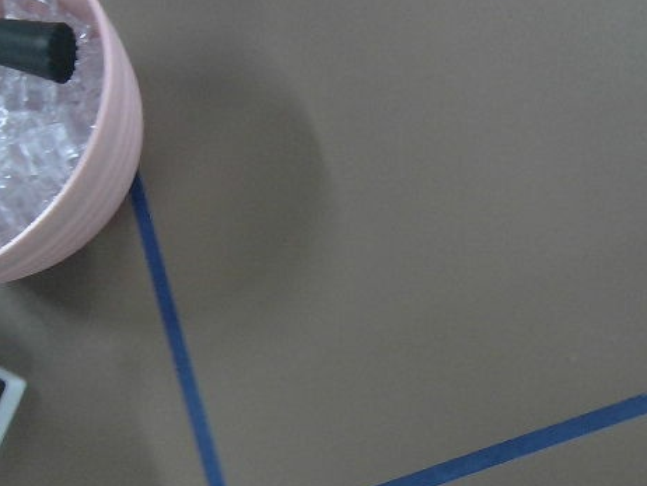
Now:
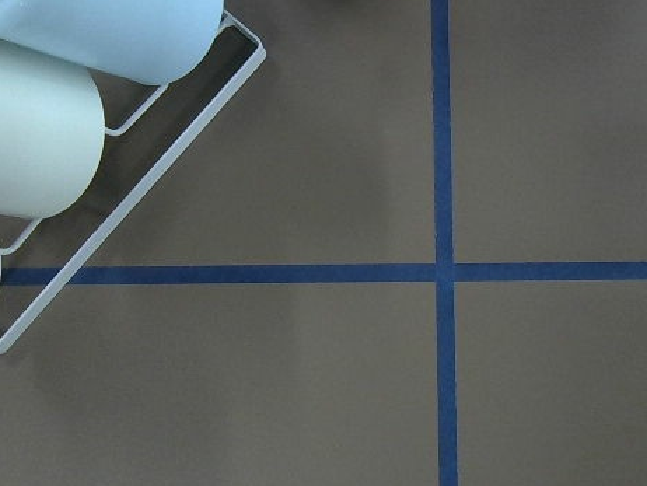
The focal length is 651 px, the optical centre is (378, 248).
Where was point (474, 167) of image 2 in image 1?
[232, 429]
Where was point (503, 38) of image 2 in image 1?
[226, 295]
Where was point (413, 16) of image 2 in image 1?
[143, 303]
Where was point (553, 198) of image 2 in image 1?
[313, 434]
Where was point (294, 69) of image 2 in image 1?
[53, 390]
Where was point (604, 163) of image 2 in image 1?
[350, 382]
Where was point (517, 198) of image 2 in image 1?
[280, 445]
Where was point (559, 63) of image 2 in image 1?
[282, 301]
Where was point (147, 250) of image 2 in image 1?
out of view
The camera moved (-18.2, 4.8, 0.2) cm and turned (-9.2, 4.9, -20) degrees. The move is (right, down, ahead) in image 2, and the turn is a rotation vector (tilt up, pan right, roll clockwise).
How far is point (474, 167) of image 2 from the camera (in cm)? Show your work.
Same point in image 1: (232, 429)
Lens distortion: small
Without the rotation = (232, 429) rotated by (9.2, -4.9, 20) degrees = (142, 256)
Parallax in x = 142 - 474 = -332 px
Pixels from centre = 142 - 378 = -236 px
Depth = (focal length * move right - pixels from centre * move ahead) / parallax = (651 * (-18.2) - (-236) * 0.2) / (-332) = (-11848.2 - (-47.2)) / (-332) = -11801 / (-332) = 35.5 cm
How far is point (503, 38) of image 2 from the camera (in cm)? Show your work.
Same point in image 1: (226, 295)
Lens distortion: small
Without the rotation = (226, 295) rotated by (9.2, -4.9, 20) degrees = (177, 126)
Parallax in x = 177 - 503 = -326 px
Pixels from centre = 177 - 378 = -201 px
Depth = (focal length * move right - pixels from centre * move ahead) / parallax = (651 * (-18.2) - (-201) * 0.2) / (-326) = (-11848.2 - (-40.2)) / (-326) = -11808 / (-326) = 36.2 cm
